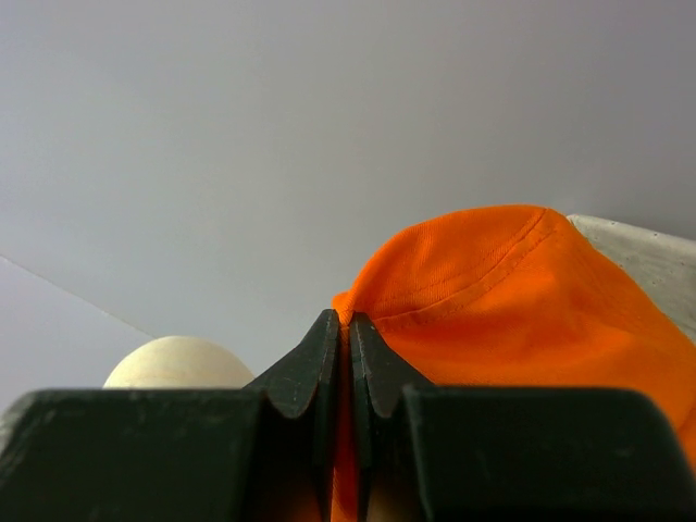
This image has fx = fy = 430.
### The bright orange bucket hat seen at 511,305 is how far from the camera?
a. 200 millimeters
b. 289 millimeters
a

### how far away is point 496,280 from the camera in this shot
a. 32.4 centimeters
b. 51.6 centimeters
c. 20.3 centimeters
c

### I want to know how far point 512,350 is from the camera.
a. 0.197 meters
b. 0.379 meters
a

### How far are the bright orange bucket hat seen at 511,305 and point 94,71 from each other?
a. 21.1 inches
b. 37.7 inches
a

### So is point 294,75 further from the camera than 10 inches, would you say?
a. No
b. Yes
b

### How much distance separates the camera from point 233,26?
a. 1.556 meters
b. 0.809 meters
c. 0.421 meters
c

